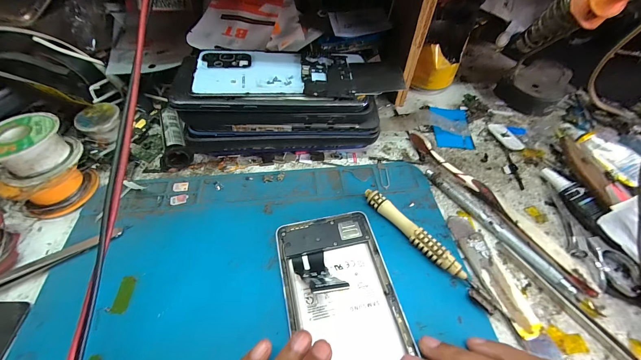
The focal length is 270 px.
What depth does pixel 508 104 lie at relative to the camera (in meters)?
0.324

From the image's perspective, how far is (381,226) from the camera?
21.8cm

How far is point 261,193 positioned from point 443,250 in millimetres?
152

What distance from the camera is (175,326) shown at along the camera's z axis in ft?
0.573

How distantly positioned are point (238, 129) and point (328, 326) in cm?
16.4

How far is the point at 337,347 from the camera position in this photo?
16.4cm

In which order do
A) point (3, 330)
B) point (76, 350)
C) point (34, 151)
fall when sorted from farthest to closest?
point (34, 151)
point (3, 330)
point (76, 350)

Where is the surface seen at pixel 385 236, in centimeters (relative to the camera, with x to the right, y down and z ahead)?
(5.2, 4.5, 21.5)

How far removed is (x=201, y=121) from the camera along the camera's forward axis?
0.718 ft

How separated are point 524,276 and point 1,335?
1.151ft

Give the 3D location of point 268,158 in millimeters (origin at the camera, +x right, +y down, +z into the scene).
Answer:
(-50, -21, 262)

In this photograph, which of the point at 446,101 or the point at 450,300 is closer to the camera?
the point at 450,300

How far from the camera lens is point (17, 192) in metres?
0.197

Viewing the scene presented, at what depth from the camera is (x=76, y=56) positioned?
25.4 centimetres

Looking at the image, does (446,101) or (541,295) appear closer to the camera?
(541,295)

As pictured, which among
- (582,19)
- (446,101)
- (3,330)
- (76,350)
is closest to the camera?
(76,350)

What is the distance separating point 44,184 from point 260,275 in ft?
0.581

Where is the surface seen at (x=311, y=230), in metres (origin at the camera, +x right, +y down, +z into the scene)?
(-0.007, 0.039, 0.208)

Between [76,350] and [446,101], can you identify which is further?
[446,101]

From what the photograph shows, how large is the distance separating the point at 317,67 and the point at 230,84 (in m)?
0.077

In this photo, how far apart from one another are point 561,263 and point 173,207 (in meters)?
0.298

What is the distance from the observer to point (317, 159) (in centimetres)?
26.3

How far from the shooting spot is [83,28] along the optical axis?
276mm
